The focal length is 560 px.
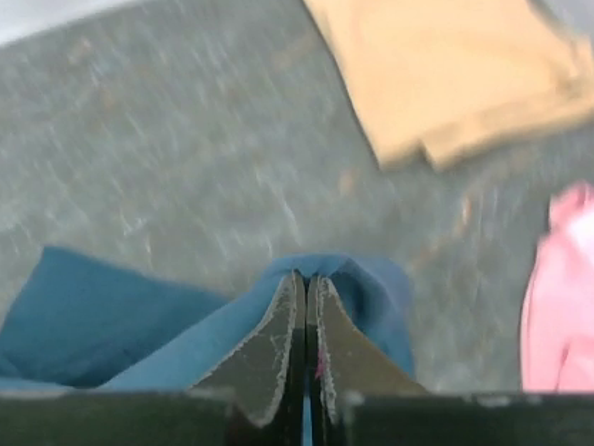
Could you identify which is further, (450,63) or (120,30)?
(120,30)

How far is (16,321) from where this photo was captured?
0.513 metres

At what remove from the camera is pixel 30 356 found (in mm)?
497

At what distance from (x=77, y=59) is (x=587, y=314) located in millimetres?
586

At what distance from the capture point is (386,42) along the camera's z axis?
1.846 feet

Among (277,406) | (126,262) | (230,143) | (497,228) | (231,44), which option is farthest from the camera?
(231,44)

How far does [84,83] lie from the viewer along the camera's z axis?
62.5 centimetres

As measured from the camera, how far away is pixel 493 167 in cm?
51.7

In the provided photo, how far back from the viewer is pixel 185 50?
0.626 metres

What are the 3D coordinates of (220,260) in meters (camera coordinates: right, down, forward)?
(-0.070, 0.034, 0.514)

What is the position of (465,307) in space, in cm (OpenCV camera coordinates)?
(14.2, 7.1, 46.7)

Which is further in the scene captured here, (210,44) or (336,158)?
(210,44)

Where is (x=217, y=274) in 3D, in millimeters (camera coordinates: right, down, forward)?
(-72, 46, 509)

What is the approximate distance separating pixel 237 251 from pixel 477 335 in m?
0.223

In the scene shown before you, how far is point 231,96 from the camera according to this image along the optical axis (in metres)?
0.591

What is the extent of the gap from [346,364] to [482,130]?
46.0cm

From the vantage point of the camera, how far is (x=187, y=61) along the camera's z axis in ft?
2.031

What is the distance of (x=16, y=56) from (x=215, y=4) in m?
0.241

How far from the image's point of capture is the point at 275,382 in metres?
0.081

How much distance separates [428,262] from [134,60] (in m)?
0.396

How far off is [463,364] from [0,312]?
0.416 metres

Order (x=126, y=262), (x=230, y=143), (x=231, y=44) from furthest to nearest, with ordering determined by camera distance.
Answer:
(x=231, y=44), (x=230, y=143), (x=126, y=262)

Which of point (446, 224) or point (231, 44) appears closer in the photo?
point (446, 224)
